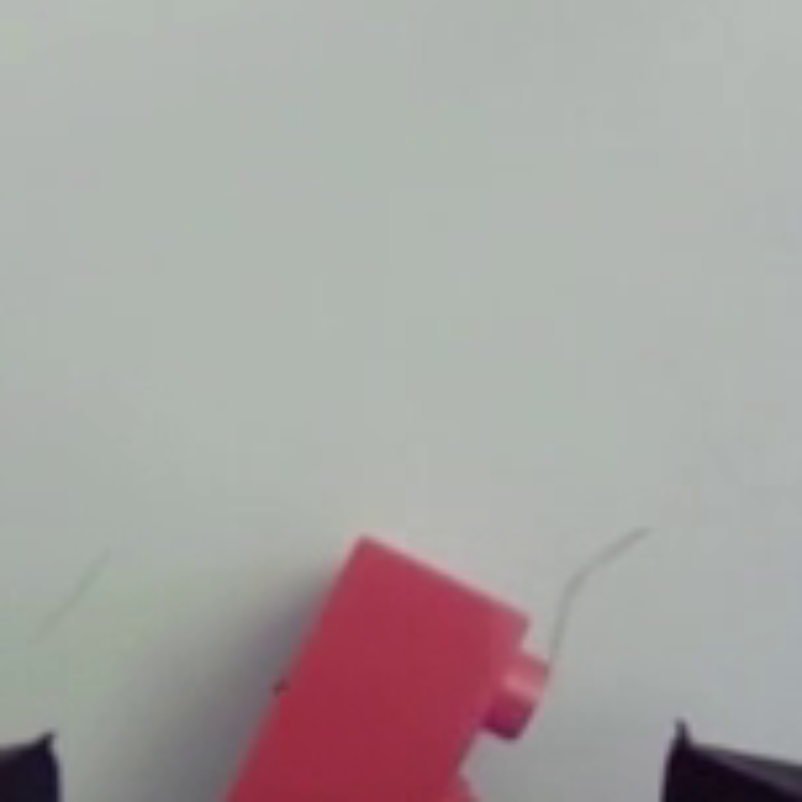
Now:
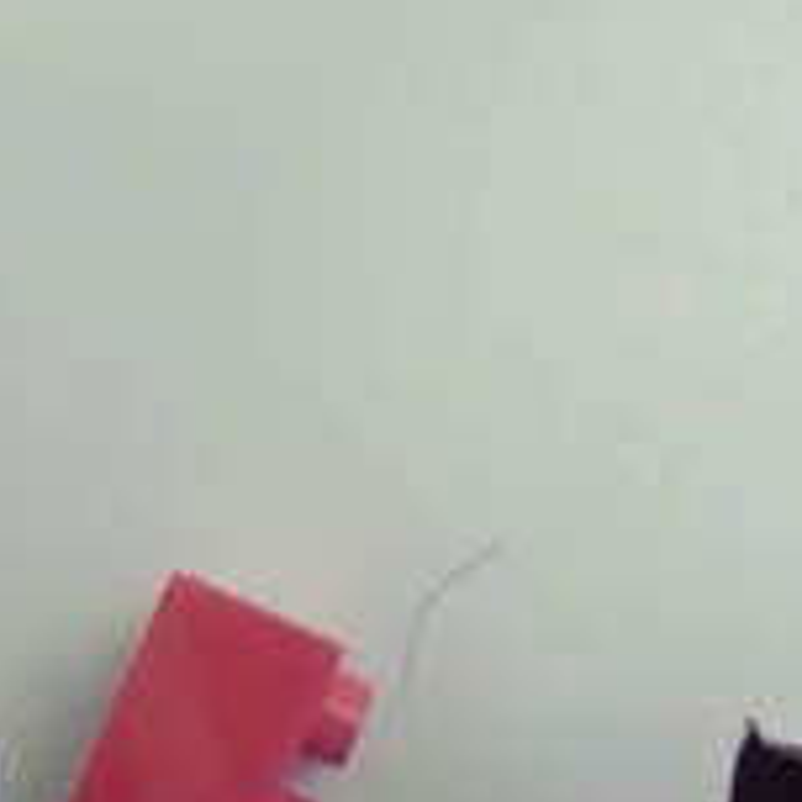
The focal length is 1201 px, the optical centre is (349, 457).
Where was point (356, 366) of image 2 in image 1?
[515, 352]
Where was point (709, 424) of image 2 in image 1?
out of view
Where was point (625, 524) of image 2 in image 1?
[769, 519]
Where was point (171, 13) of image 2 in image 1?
out of view
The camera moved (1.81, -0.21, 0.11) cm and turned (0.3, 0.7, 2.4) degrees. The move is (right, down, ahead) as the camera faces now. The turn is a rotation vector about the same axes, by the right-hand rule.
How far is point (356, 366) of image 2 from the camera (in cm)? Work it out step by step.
In image 1: (515, 352)
Lens distortion: small
Corrected for the turn = (515, 352) rotated by (-0.3, -0.7, -2.4) degrees = (496, 352)
Shift in x = 496 - 356 = 140 px
Pixels from centre = 496 - 349 = 147 px
Depth = (focal length × move right - pixels from centre × move ahead) / shift = (1201 × 1.81 - 147 × 0.11) / 140 = (2173.81 - 16.17) / 140 = 2157.64 / 140 = 15.4 cm
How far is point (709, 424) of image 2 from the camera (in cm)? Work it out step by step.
In image 1: out of view, so can't triangulate
Depth by eye ≈ 15.0 cm
